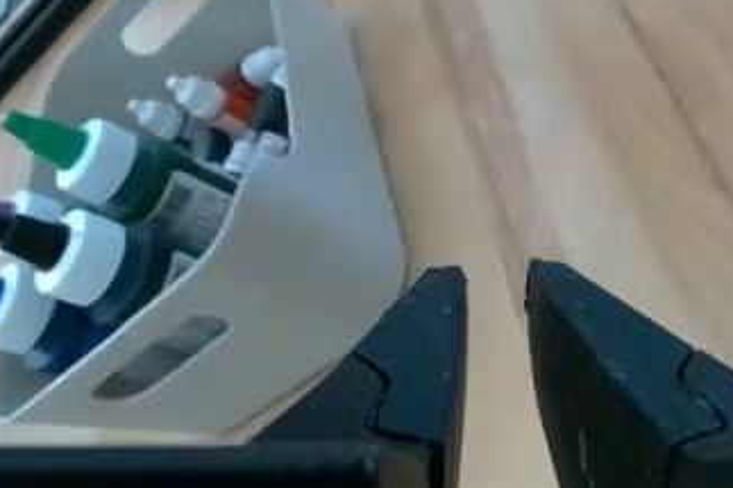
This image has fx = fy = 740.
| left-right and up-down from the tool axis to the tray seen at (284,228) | left 2.0 in / down 1.5 in |
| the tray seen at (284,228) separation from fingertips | 4.5 in |
